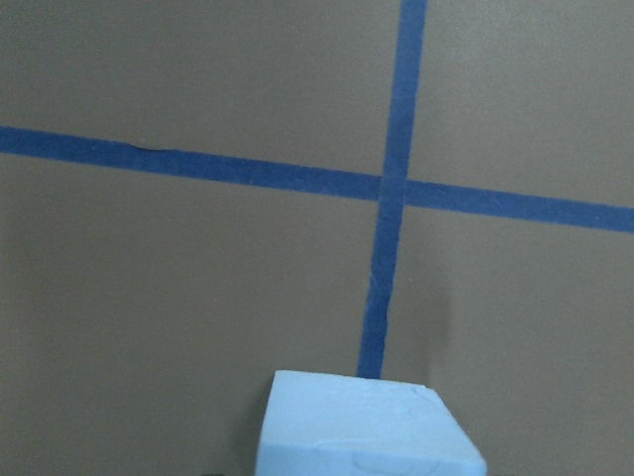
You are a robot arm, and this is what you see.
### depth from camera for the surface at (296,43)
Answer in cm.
around 17.6 cm

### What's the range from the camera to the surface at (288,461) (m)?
around 0.119 m

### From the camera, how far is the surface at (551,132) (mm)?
around 179 mm

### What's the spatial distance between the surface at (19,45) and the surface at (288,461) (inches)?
around 7.0 in

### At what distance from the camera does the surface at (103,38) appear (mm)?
around 174 mm

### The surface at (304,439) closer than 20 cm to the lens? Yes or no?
yes

